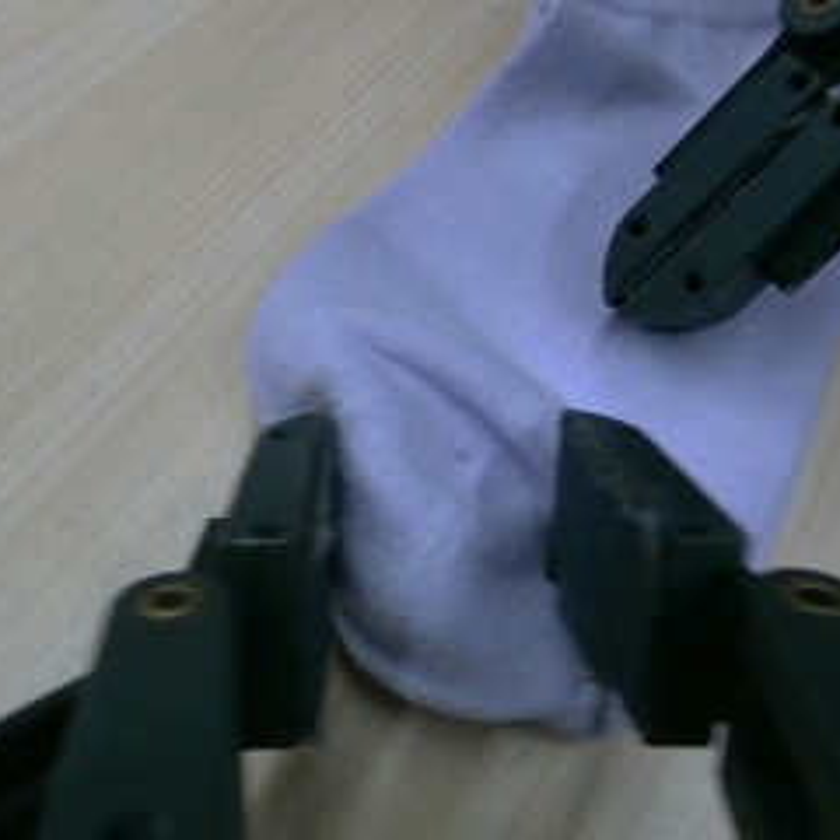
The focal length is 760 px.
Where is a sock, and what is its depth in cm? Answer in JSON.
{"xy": [439, 330], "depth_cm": 10.8}
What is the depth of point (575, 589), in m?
0.085
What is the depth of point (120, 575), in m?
0.107
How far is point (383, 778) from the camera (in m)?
0.098
